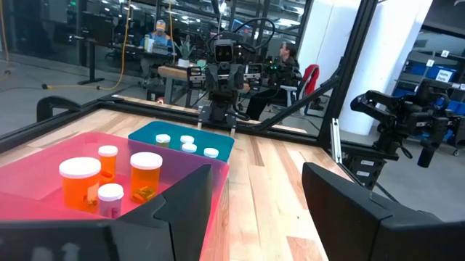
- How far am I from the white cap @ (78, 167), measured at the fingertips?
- Approx. 28.1 centimetres.
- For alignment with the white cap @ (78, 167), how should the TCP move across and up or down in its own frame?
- 20.9 centimetres to the left, then 8.7 centimetres down.
